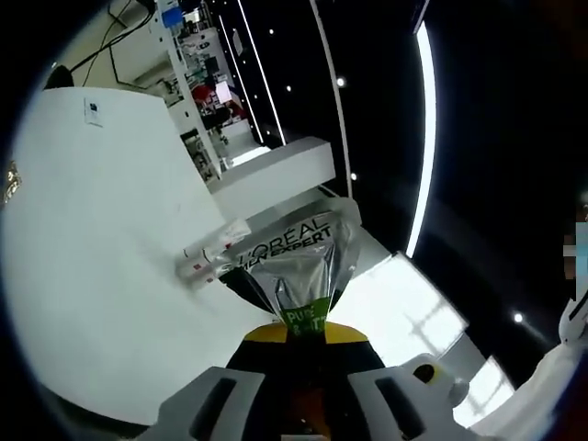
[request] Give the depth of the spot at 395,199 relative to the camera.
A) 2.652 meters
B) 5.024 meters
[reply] A) 2.652 meters
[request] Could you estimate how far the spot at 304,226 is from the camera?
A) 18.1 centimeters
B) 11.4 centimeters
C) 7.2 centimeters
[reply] B) 11.4 centimeters
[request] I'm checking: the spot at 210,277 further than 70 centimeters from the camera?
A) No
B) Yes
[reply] A) No
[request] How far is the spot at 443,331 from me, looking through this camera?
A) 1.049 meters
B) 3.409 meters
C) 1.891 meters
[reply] C) 1.891 meters
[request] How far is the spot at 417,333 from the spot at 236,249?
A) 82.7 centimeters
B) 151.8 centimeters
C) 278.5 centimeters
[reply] C) 278.5 centimeters
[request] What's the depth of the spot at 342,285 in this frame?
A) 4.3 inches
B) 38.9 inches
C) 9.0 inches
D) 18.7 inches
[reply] A) 4.3 inches
